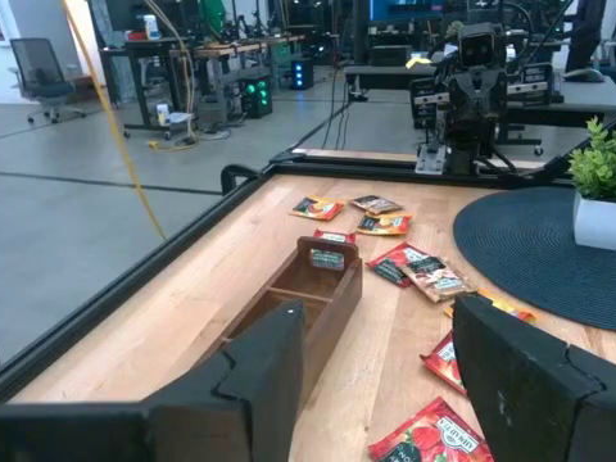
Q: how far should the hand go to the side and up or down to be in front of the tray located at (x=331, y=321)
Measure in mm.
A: 16 millimeters left and 148 millimeters down
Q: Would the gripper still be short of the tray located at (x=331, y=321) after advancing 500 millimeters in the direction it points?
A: no
